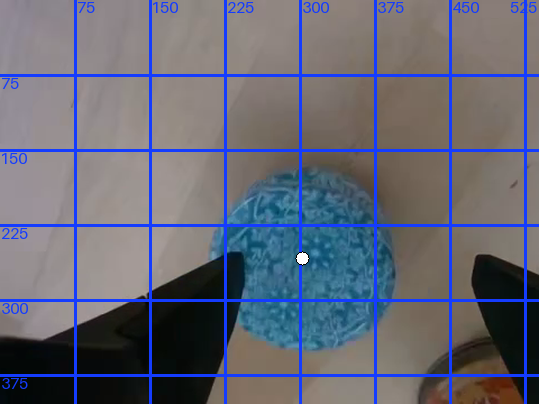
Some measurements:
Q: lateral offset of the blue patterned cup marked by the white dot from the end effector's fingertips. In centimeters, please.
left: 1.7 cm
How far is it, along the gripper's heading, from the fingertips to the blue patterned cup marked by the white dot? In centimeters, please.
0.8 cm
